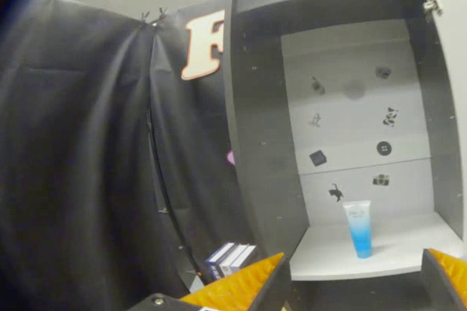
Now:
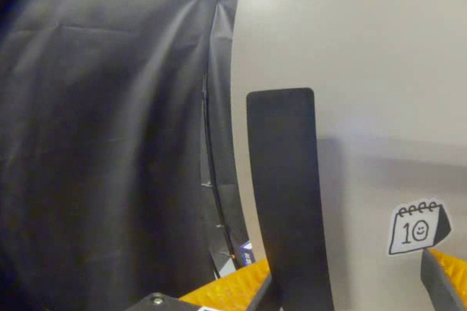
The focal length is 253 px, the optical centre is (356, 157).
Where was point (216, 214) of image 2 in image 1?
[176, 237]
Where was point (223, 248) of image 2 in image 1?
[188, 267]
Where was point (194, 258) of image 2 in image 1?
[164, 277]
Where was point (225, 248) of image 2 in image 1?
[190, 267]
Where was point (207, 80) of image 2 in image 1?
[151, 113]
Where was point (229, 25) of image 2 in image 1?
[168, 57]
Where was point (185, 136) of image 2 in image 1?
[138, 167]
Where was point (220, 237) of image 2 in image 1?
[184, 257]
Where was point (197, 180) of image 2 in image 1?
[154, 207]
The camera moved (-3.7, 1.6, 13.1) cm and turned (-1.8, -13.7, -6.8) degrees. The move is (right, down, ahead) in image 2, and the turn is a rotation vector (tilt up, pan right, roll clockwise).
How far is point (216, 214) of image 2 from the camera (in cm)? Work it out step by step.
In image 1: (176, 237)
Lens distortion: too large to triangulate
Estimated depth ≈ 82.9 cm
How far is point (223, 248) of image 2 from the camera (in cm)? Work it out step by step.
In image 1: (188, 267)
Lens distortion: too large to triangulate
Estimated depth ≈ 84.7 cm
